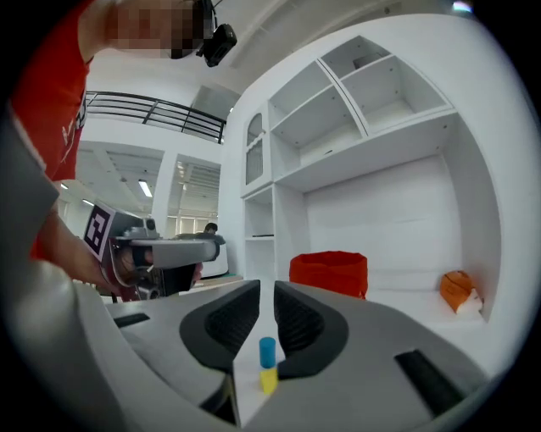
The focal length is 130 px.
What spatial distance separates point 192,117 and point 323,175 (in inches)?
123.17

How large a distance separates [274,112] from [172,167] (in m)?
1.781

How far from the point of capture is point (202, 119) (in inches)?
86.38

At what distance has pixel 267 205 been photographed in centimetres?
83.6

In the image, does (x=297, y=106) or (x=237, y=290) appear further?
(x=297, y=106)

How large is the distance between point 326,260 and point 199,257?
31.8 centimetres

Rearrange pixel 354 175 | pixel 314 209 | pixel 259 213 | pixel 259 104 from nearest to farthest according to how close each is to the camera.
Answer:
pixel 354 175 < pixel 314 209 < pixel 259 213 < pixel 259 104

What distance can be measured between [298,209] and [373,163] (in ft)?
1.259

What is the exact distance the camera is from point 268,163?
576 millimetres

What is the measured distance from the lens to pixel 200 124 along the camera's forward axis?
7.144 feet

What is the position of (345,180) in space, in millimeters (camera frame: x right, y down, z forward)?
(343, -161, 526)

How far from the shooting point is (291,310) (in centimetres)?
8.4

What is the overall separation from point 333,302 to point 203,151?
256.1 centimetres

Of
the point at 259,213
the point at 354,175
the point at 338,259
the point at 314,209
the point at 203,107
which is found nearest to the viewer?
the point at 338,259

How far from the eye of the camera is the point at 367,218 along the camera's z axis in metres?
0.445

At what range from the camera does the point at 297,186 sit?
0.605 metres

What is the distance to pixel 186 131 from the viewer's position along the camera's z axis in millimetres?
2043

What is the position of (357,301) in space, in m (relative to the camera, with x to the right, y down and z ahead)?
(0.055, 0.054, 0.063)

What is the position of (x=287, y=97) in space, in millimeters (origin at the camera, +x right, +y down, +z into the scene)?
(109, -750, 633)

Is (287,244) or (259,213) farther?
(259,213)

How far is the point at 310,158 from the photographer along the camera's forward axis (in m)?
0.672

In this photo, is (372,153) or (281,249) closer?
(372,153)

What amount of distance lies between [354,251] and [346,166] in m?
0.344
